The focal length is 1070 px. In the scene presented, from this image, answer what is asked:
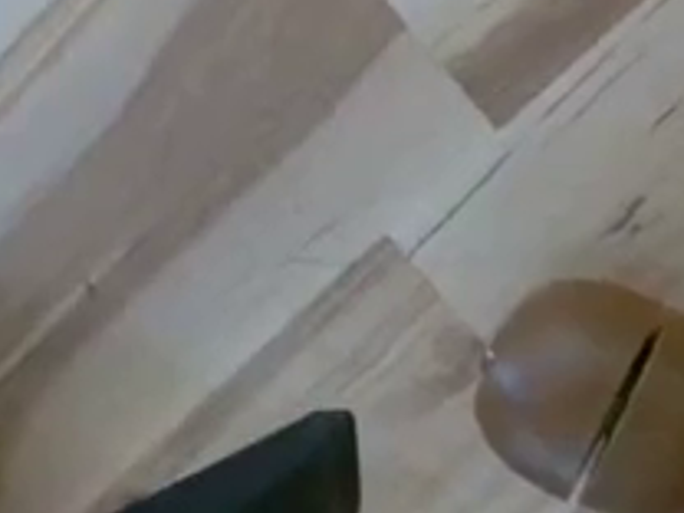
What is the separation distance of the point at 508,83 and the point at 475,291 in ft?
0.174

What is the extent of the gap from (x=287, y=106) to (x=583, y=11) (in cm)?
7.8

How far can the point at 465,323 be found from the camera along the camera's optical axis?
10.85 inches

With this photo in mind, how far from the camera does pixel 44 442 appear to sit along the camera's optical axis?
31.5 centimetres

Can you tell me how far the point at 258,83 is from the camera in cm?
28.0

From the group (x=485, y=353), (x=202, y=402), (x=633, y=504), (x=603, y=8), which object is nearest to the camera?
(x=633, y=504)

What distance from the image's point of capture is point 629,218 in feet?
0.849

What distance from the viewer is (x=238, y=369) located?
0.970ft

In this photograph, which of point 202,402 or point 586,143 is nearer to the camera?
point 586,143

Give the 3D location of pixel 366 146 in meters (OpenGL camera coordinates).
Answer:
(0.007, 0.028, -0.275)

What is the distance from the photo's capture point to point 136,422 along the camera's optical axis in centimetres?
30.7

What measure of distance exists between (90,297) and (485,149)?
11.3 cm

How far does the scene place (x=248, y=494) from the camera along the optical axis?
0.086 meters

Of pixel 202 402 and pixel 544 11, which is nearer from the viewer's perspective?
pixel 544 11

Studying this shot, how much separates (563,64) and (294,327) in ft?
0.321

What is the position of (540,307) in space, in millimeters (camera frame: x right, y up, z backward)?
(46, -12, -244)

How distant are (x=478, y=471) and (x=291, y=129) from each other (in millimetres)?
101

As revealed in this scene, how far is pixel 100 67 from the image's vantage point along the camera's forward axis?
29.2 centimetres

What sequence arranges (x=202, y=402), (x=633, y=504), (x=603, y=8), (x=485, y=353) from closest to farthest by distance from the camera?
(x=633, y=504) → (x=603, y=8) → (x=485, y=353) → (x=202, y=402)

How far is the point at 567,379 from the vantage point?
0.232 m

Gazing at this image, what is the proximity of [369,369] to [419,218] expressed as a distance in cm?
4.2

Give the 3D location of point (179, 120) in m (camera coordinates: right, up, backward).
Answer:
(-0.039, 0.034, -0.288)

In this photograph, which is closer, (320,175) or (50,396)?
(320,175)
